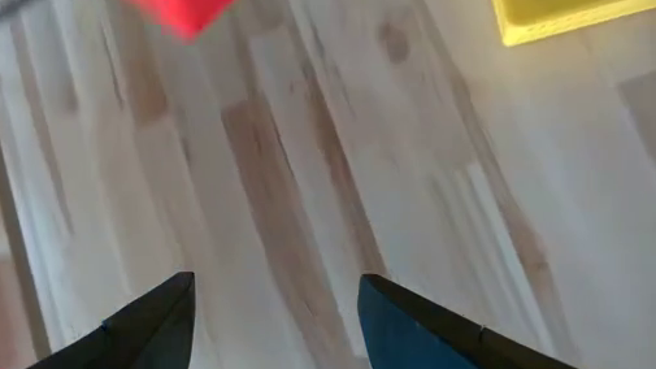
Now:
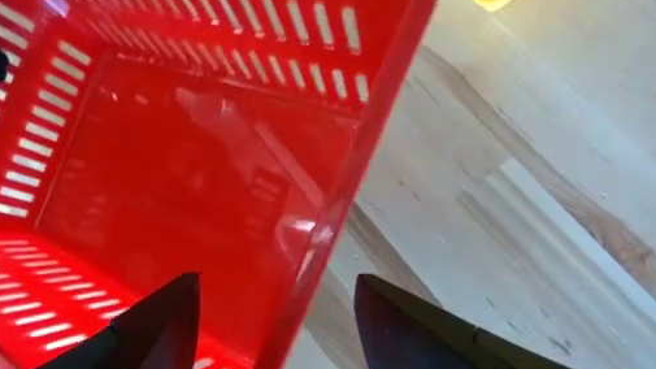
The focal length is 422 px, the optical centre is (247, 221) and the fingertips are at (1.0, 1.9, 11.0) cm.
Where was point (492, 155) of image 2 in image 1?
[465, 155]
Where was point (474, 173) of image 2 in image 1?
[446, 165]
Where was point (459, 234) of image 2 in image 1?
[417, 209]
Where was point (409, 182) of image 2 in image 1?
[395, 154]
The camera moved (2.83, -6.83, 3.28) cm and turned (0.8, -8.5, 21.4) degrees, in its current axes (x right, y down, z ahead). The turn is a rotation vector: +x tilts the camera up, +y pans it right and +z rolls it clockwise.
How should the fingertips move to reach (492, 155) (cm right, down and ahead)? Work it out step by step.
Match in image 1: (465, 155)
Lens distortion: small
Corrected for the turn = (465, 155) rotated by (-0.8, 8.5, -21.4) degrees = (506, 62)
Parallax in y = 62 - 155 = -93 px
Pixels from centre = 62 - 221 = -159 px
Depth = (focal length * move down - pixels from centre * move ahead) / parallax = (422 * (-6.83) - (-159) * 3.28) / (-93) = (-2882.26 - (-521.52)) / (-93) = -2360.74 / (-93) = 25.4 cm
Right of the camera: about 14.9 cm
Down from the camera: about -4.0 cm
From the fingertips = (right, down, depth) - fingertips = (14.9, -4.0, 25.4) - (1.0, 1.9, 11.0) = (13.9, -5.9, 14.4) cm
Would the fingertips close on that exact spot? no
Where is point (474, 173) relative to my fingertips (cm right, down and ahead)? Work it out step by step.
Match in image 1: (446, 165)
Lens distortion: small
Corrected for the turn = (446, 165) rotated by (-0.8, 8.5, -21.4) degrees = (489, 80)
Parallax in y = 80 - 173 = -93 px
Pixels from centre = 80 - 221 = -141 px
Depth = (focal length * move down - pixels from centre * move ahead) / parallax = (422 * (-6.83) - (-141) * 3.28) / (-93) = (-2882.26 - (-462.48)) / (-93) = -2419.78 / (-93) = 26.0 cm
Right of the camera = (x - centre x) * depth / focal length = (474 - 247) * 26.0 / 422 = 14.0 cm
Down from the camera = (y - centre y) * depth / focal length = (173 - 221) * 26.0 / 422 = -3.0 cm
From the fingertips = (right, down, depth) - fingertips = (14.0, -3.0, 26.0) - (1.0, 1.9, 11.0) = (13.0, -4.9, 15.0) cm
Would the fingertips close on that exact spot? no
